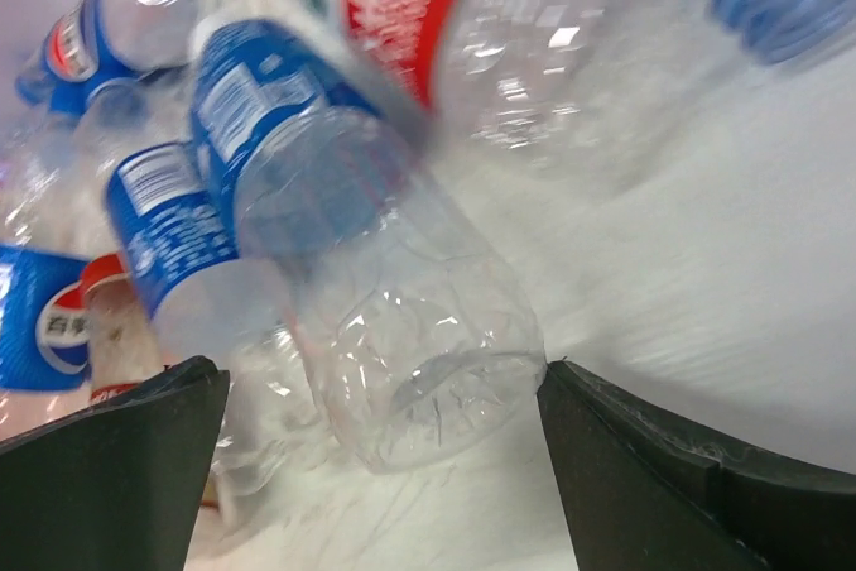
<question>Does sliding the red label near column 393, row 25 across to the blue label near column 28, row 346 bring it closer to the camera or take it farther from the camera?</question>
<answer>farther</answer>
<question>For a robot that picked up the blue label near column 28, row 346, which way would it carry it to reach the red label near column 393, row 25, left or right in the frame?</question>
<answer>right</answer>
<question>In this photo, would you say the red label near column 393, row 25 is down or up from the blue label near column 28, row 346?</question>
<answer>up</answer>
